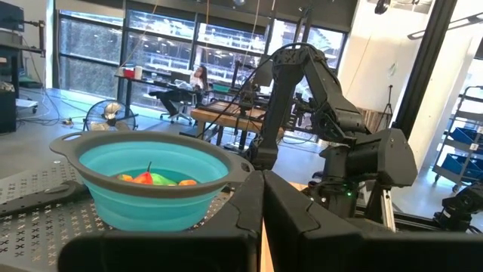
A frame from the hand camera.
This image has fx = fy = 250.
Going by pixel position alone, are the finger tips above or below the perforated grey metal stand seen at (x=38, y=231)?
above

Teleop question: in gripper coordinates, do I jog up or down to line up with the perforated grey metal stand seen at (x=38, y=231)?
down

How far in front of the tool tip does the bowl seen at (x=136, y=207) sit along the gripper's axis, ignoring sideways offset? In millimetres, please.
about 111 millimetres

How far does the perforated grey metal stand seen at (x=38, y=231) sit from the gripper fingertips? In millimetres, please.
about 280 millimetres

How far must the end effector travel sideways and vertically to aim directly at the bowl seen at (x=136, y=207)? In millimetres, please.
left by 118 millimetres / down by 95 millimetres

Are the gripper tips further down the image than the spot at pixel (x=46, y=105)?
yes

